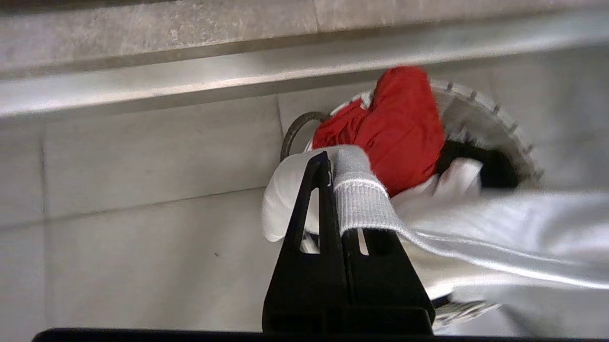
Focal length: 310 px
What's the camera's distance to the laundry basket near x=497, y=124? Estimated at 19.0 inches.
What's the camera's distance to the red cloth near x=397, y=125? Estimated at 17.2 inches.
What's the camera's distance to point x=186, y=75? Estimated at 25.8 inches.
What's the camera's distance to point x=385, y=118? Estimated at 17.4 inches.
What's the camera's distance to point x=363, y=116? Estimated at 18.3 inches.
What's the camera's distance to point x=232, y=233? Estimated at 29.4 inches.
